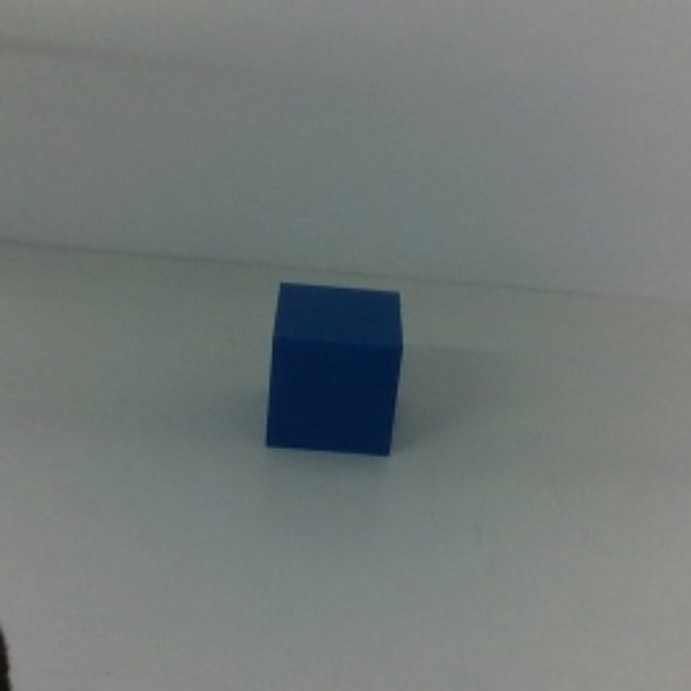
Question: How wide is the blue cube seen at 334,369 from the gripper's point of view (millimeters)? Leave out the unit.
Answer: 50

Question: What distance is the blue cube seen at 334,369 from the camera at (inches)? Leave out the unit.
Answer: 18.4

